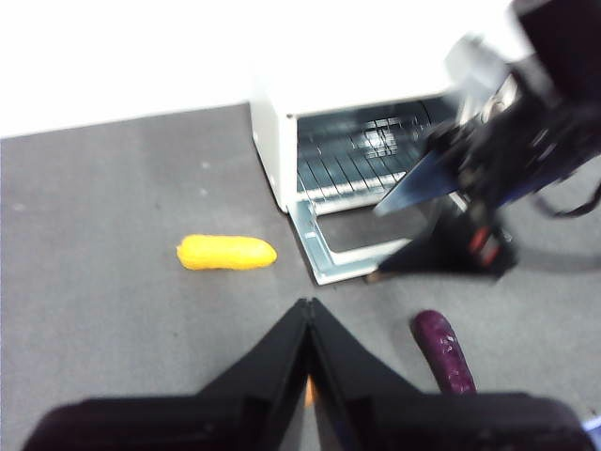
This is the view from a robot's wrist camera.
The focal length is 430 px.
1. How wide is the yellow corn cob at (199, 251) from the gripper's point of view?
approx. 4.5 cm
